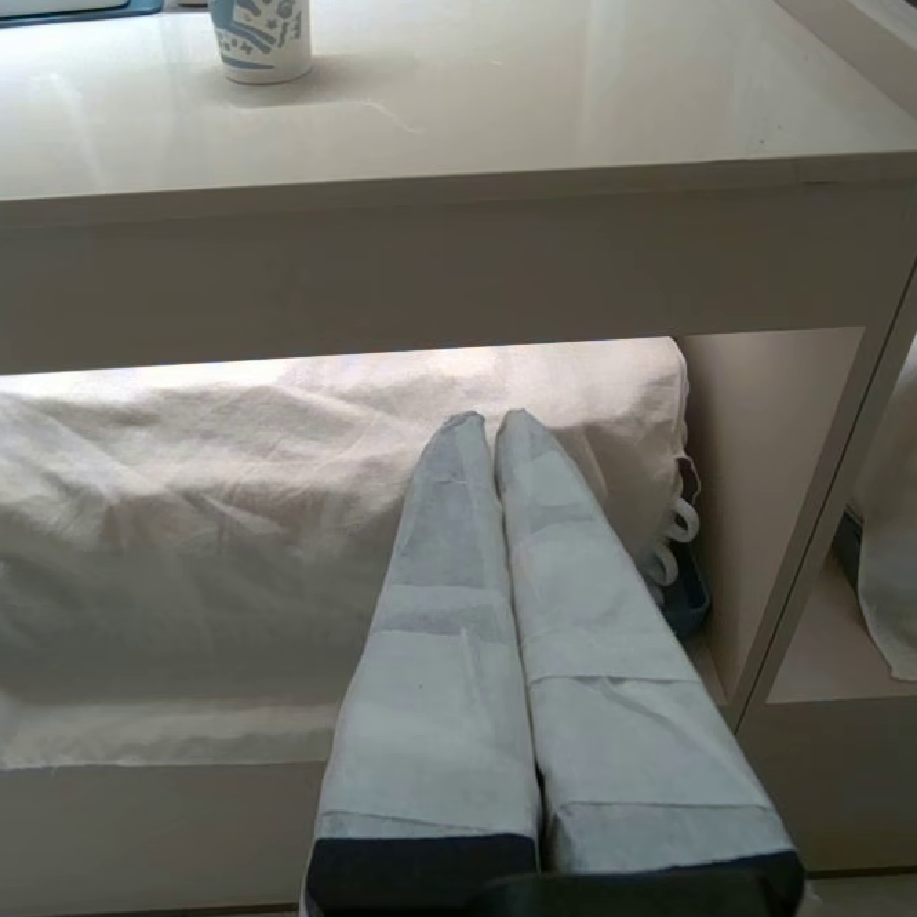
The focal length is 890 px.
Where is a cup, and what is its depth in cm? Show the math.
Pixel: (276, 31)
Endpoints: (217, 34), (309, 34)
Size in the image = 309 - 217 = 92 px
Physical size ≈ 5.3 cm
Depth = focal length × physical size / size in the image = 890 × 5.3 / 92 = 51.3 cm
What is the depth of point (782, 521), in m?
0.65
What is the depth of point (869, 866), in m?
1.03
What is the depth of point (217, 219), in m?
0.43
